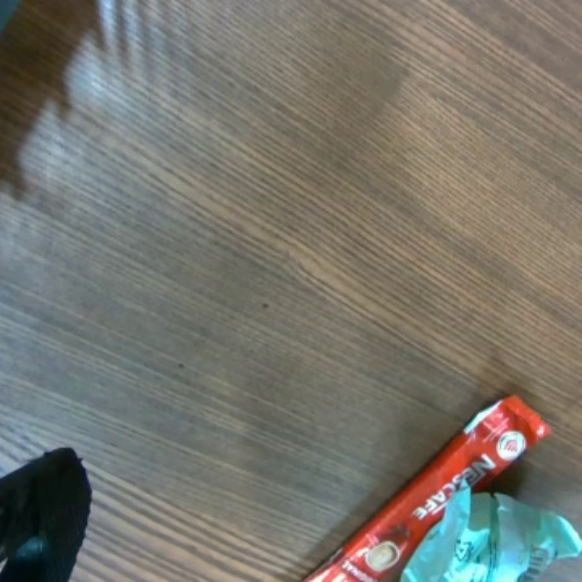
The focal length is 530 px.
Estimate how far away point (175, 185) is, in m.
0.220
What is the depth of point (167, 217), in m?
0.221
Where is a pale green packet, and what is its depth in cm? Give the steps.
Position in the image: (495, 542)
Opposite edges: (425, 536), (579, 536)
Span in pixels = 579 − 425 = 154 px
Real span ≈ 6.9 cm
Distance from the camera = focal length × real span / span in pixels = 530 × 6.9 / 154 = 23.7 cm
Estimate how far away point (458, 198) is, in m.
0.239
